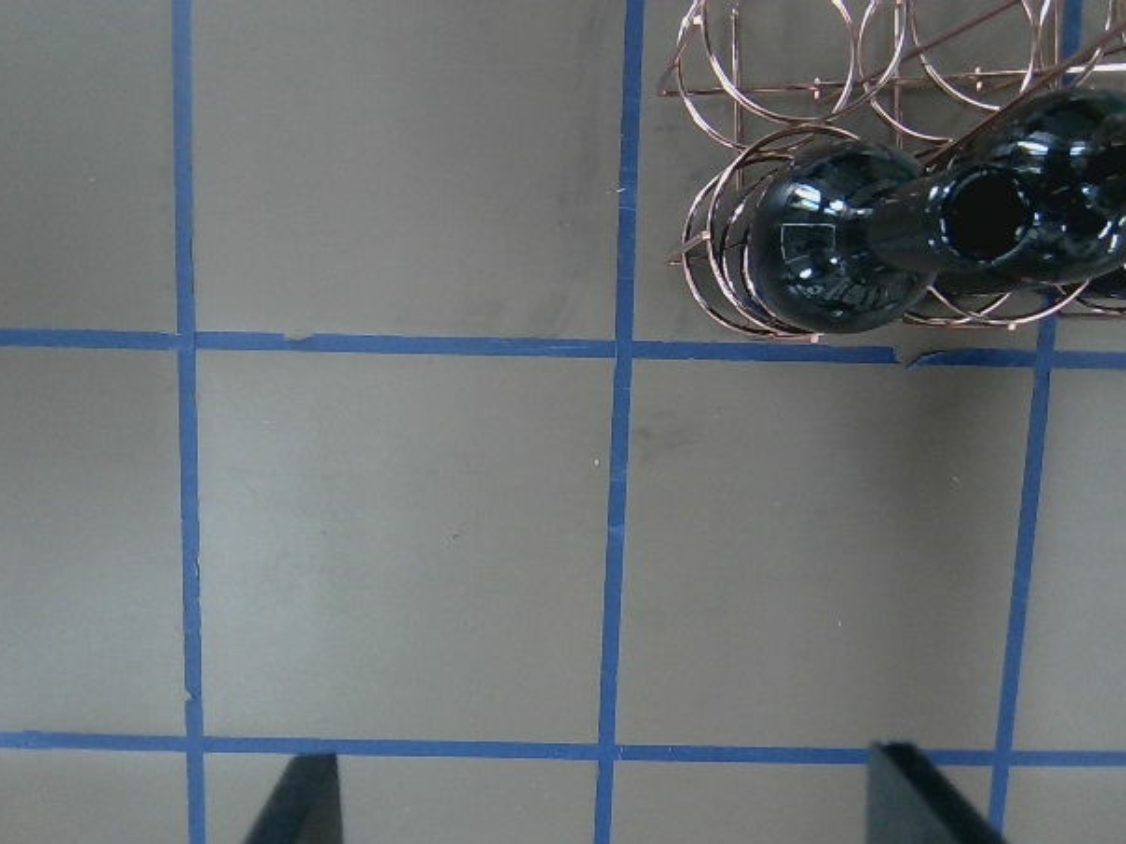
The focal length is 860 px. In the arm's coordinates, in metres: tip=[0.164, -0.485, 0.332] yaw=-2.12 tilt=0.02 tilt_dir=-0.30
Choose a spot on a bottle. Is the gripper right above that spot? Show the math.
Bottle: pixel (851, 237)
Spot straight below the gripper: (559, 503)
Error right in the picture ≈ 0.098 m
Error up in the picture ≈ 0.119 m
Picture right, in the arm's axes = (cos(yaw), sin(yaw)) = (cos(-2.12), sin(-2.12)) = (-0.522, -0.853)
Picture up, in the arm's axes = (-sin(yaw), cos(yaw)) = (0.853, -0.522)
Move = error right · picture right + error up · picture up = 0.098 · (-0.522, -0.853) + 0.119 · (0.853, -0.522) = (0.050, -0.146) m
New position = tip + move = (0.164, -0.485) + (0.050, -0.146) = (0.214, -0.631) m
Length of the move = √(0.050² + (-0.146)²) = 0.154 m
Lined up (within 0.02 m)? 0.154 ≥ 0.02, so no
